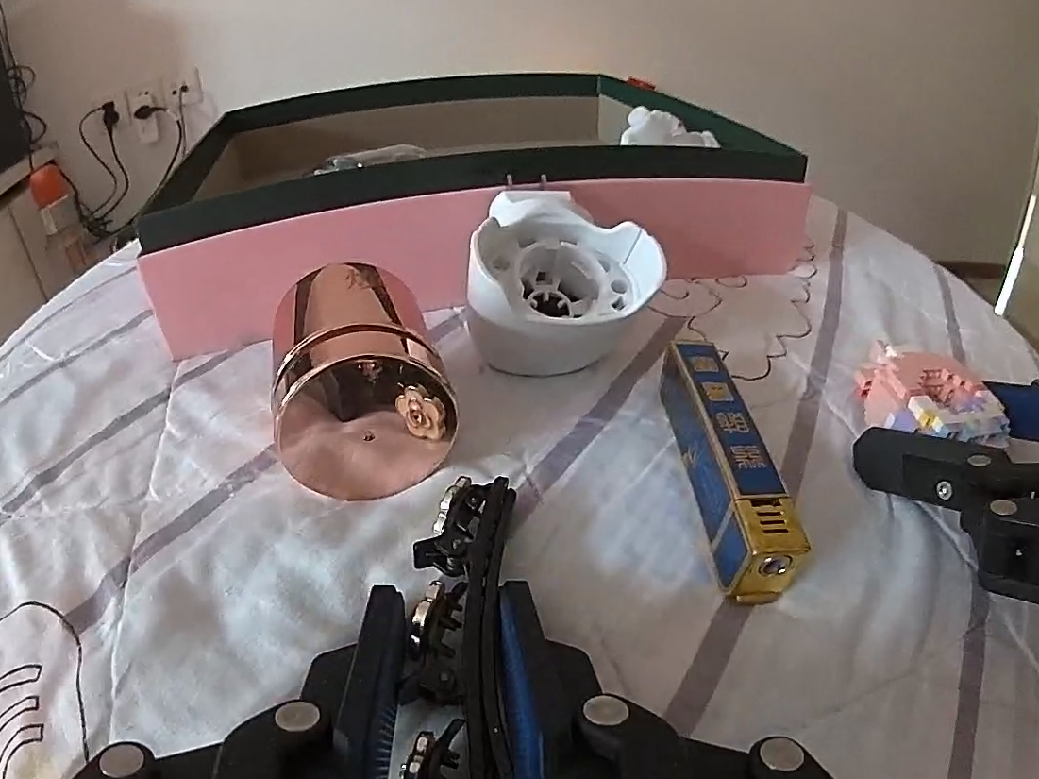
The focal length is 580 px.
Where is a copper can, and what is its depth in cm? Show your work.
Location: (363, 391)
Edge pixels: (274, 381), (448, 381)
Span in pixels = 448 - 274 = 174 px
Physical span ≈ 4.1 cm
Distance = focal length * physical span / span in pixels = 580 * 4.1 / 174 = 13.7 cm
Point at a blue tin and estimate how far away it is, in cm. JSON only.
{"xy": [736, 462], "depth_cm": 12.3}
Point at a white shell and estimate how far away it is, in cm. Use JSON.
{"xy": [561, 287], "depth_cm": 16.9}
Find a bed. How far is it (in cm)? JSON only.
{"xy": [99, 495], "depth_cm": 15.1}
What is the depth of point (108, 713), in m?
0.102
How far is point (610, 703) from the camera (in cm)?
7.6
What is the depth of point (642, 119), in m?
0.259
